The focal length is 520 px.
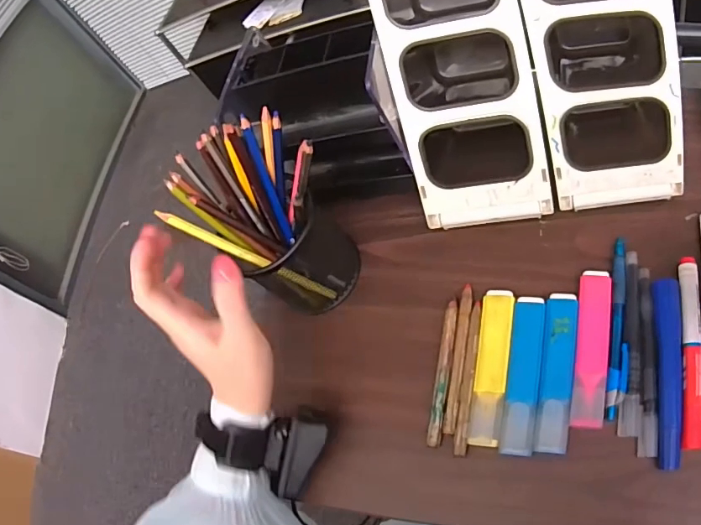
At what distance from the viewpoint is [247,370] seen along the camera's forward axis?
329 millimetres

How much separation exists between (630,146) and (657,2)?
0.405ft

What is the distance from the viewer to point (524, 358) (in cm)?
35.6

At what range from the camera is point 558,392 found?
33.3cm

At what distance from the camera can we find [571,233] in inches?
15.32

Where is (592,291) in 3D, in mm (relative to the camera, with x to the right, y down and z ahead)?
(180, 21, 355)

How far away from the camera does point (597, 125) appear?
39.7cm

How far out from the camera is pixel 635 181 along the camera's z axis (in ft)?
1.151

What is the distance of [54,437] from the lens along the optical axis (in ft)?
4.914

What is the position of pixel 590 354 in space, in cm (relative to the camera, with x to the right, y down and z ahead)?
(17.1, 6.6, 33.7)

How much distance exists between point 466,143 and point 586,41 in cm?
15.2

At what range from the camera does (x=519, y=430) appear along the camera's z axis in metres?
0.335

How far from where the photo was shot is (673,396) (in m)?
0.295

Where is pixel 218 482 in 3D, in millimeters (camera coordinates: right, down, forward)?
(-98, 155, 337)
